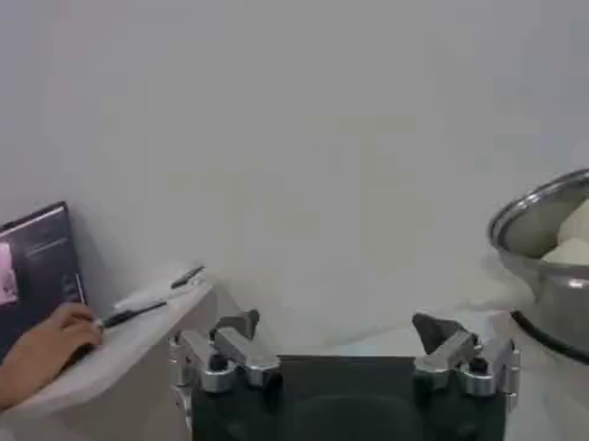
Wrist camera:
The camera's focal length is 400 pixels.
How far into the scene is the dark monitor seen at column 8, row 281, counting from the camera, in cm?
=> approximately 84.4cm
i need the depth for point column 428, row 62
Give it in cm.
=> approximately 61.2cm
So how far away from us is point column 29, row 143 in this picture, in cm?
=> approximately 83.1cm
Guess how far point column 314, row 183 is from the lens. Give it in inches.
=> approximately 27.6in
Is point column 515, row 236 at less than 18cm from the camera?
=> no
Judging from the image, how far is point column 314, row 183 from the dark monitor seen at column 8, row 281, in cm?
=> approximately 66.6cm
